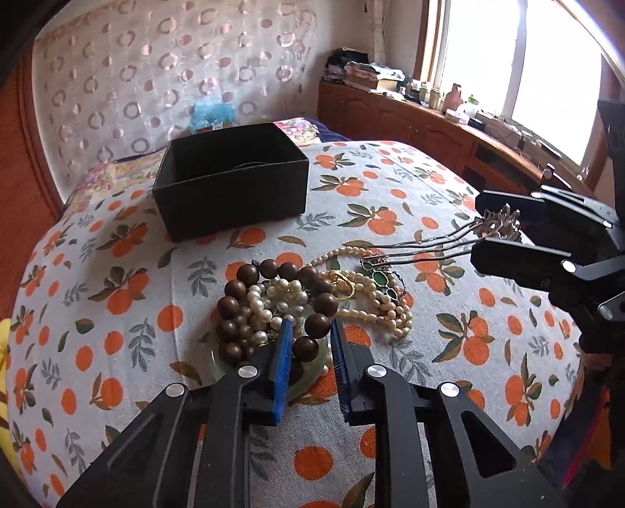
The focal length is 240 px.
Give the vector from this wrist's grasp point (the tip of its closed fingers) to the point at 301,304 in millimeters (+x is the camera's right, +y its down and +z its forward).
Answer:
(-6, -12, 7)

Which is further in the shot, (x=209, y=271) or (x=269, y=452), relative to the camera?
(x=209, y=271)

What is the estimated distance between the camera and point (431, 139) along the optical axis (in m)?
1.13

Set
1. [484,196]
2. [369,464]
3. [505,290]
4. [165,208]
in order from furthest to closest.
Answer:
[505,290] → [165,208] → [484,196] → [369,464]

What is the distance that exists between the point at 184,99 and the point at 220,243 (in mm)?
1934

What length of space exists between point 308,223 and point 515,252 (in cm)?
16.9

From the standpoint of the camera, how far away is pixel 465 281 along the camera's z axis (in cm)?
18.5

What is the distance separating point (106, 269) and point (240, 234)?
137 mm

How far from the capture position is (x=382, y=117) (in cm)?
136.3

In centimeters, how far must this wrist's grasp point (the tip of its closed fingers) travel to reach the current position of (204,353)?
6.9

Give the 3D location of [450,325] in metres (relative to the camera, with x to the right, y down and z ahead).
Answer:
(0.104, 0.045, 0.155)

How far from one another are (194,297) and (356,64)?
1.92 metres

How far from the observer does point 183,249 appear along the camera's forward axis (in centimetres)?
18.5

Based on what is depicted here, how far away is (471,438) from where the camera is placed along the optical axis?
4.6 centimetres

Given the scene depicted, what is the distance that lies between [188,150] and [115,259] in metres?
0.15

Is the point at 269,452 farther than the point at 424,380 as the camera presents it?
No

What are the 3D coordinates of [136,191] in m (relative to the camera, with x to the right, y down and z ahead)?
(-0.232, -0.098, 0.244)

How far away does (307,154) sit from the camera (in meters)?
0.31

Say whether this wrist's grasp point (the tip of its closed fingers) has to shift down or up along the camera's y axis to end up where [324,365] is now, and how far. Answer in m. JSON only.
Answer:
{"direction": "down", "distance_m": 0.020}

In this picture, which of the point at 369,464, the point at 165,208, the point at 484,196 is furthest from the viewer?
the point at 165,208

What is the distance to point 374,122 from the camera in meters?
1.45

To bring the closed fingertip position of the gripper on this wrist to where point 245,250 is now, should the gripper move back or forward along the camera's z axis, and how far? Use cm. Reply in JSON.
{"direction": "forward", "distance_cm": 5.8}

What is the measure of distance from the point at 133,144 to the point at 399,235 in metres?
2.08

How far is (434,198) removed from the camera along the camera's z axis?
0.27 metres

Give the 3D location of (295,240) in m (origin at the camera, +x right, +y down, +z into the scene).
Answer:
(-0.014, -0.022, 0.201)

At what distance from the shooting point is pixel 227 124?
4.992 ft

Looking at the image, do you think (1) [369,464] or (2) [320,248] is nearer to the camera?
(1) [369,464]
